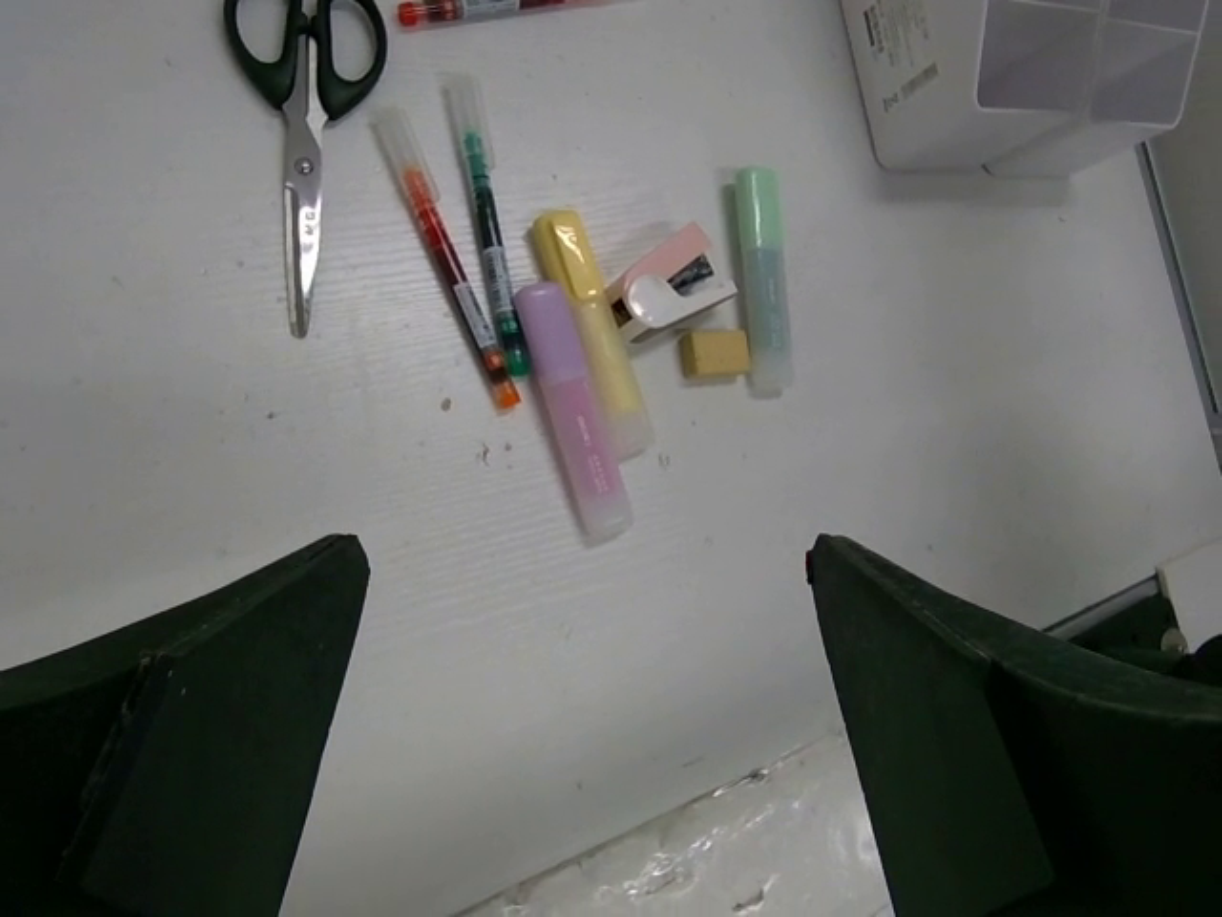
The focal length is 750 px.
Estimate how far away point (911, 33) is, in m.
0.409
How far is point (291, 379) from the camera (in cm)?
30.1
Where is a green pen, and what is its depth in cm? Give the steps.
Location: (464, 100)
Edges: (459, 75), (523, 375)
Size in the image = sqrt((523 - 459)**2 + (375 - 75)**2) = 307 px
True size ~ 14.5 cm
Distance from the camera = focal length * true size / size in the image = 750 * 14.5 / 307 = 35.4 cm
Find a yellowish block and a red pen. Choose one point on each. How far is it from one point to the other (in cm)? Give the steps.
Yellowish block: at (711, 354), depth ~ 37.1 cm
Red pen: at (392, 125), depth ~ 32.8 cm
Gap in the image plane ~ 17.4 cm
Depth gap = 37.1 - 32.8 = 4.3 cm
Distance = sqrt(gap in the image plane**2 + depth gap**2) = sqrt(17.4**2 + 4.3**2) = 17.9 cm
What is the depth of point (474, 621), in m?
0.320
